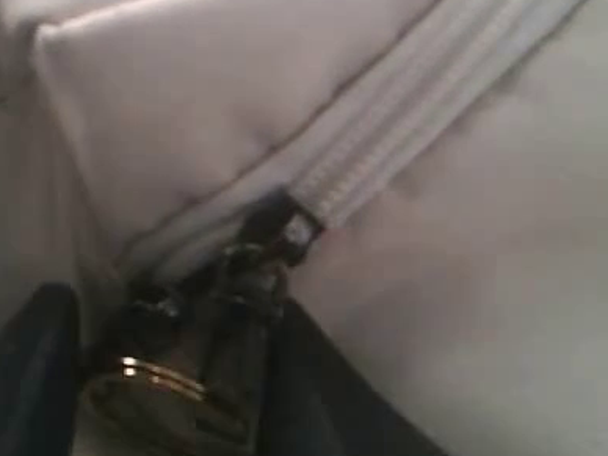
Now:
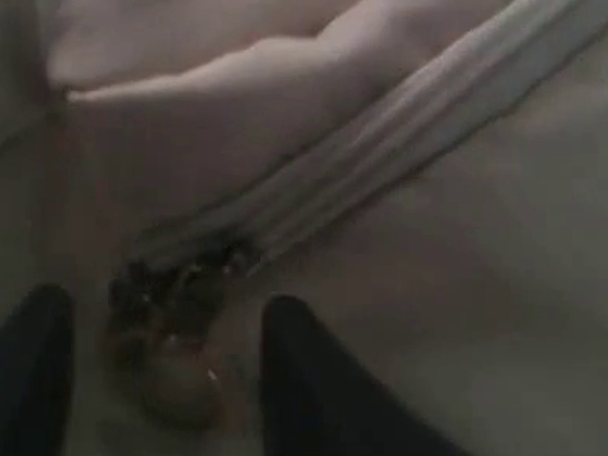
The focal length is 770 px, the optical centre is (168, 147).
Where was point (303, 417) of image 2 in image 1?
on the gripper
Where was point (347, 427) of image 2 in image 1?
on the gripper
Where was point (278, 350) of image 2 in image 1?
on the gripper
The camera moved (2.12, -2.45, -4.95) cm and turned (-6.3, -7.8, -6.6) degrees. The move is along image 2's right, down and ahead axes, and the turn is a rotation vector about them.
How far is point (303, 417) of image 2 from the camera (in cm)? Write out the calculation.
In image 1: it moves with the camera, so can't triangulate
Estimated depth ≈ 9.4 cm
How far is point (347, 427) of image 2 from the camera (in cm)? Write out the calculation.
In image 1: it moves with the camera, so can't triangulate
Estimated depth ≈ 8.1 cm
